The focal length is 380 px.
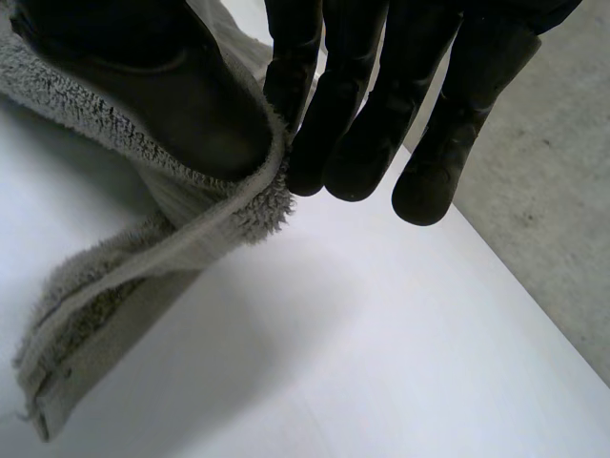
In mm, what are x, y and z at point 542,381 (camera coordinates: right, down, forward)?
(284, 183, 437)

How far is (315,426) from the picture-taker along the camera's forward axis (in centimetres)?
21.3

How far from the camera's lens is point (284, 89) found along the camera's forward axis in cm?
14.0

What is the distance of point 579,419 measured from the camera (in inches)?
16.83

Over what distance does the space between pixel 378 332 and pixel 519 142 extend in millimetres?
462

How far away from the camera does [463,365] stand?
0.35m

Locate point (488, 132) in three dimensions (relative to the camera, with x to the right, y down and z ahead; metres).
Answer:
(0.313, -0.157, 0.625)

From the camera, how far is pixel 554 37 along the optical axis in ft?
1.84

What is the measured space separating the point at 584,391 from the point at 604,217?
245mm

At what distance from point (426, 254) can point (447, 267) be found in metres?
0.04

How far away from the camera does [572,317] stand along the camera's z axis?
569mm

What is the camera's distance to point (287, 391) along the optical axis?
217 millimetres

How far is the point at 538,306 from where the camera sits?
1.907 feet

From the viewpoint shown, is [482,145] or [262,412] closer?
[262,412]

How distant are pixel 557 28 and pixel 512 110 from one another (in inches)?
4.96

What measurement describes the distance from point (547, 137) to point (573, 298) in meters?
0.25

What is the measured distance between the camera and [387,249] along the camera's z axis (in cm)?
41.9

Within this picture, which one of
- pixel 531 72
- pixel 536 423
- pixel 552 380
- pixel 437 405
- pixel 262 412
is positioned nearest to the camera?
pixel 262 412

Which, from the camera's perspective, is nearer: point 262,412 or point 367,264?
point 262,412

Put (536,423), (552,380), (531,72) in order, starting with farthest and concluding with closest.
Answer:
(531,72), (552,380), (536,423)

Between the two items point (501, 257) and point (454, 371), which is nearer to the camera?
point (454, 371)

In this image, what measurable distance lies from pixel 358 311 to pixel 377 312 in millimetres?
28

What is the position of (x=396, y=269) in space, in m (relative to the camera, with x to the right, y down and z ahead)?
(0.101, 0.047, 0.402)
